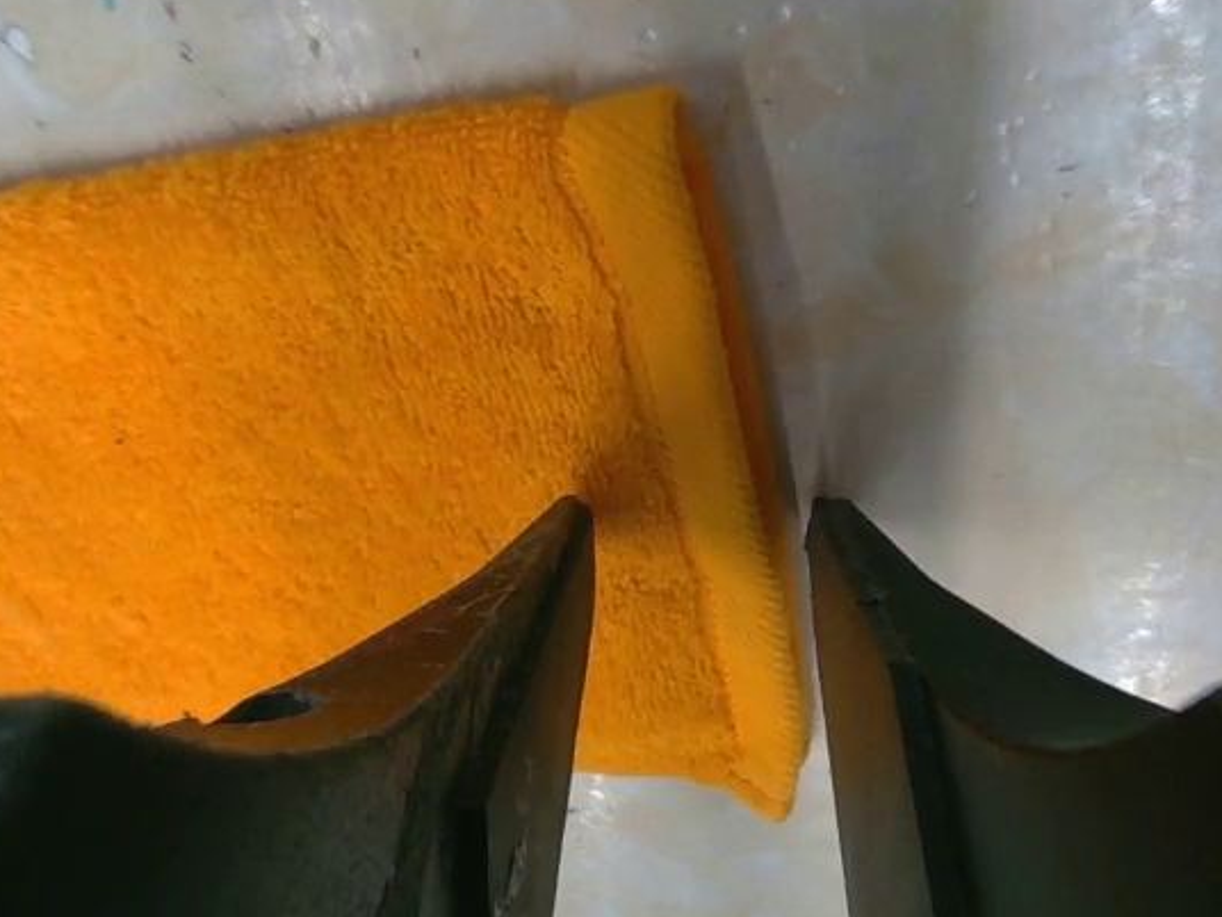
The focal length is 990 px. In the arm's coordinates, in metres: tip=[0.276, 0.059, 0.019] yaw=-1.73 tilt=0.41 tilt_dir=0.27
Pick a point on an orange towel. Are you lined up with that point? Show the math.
Orange towel: pixel (185, 395)
Spot straight below the gripper: (709, 504)
Offset right in the picture: about -0.085 m
Offset up in the picture: about 0.011 m
Picture right, in the arm's axes = (cos(yaw), sin(yaw)) = (cos(-1.73), sin(-1.73)) = (-0.159, -0.987)
Picture up, in the arm's axes = (-sin(yaw), cos(yaw)) = (0.987, -0.159)
Move = offset right * picture right + offset up * picture up = -0.085 * (-0.159, -0.987) + 0.011 * (0.987, -0.159) = (0.024, 0.082) m
New position = tip + move = (0.276, 0.059) + (0.024, 0.082) = (0.300, 0.141) m
Distance to move = sqrt(0.024^2 + 0.082^2) = 0.085 m
Lined up (within 0.02 m)? 0.085 >= 0.02, so no
